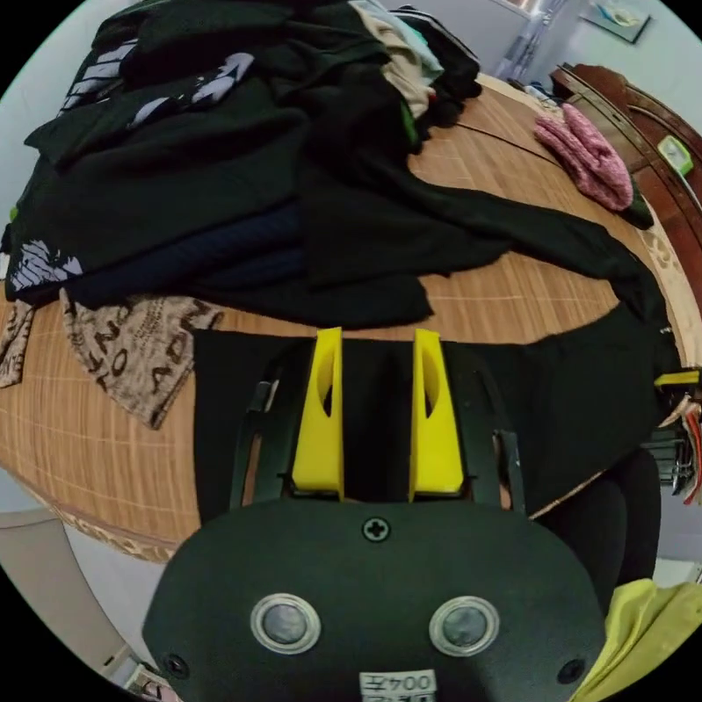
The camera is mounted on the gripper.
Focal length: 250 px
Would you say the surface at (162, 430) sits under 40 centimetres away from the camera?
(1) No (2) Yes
(2) Yes
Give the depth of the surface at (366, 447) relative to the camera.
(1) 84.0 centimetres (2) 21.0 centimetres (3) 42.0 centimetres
(2) 21.0 centimetres
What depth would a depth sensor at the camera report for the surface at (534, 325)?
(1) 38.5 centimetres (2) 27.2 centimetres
(2) 27.2 centimetres
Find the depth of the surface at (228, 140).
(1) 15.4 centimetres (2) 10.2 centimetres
(1) 15.4 centimetres
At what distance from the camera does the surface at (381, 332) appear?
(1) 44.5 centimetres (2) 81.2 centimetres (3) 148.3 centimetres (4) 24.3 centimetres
(4) 24.3 centimetres
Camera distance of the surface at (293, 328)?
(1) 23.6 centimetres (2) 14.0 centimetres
(1) 23.6 centimetres
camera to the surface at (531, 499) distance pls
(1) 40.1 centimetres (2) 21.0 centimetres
(2) 21.0 centimetres
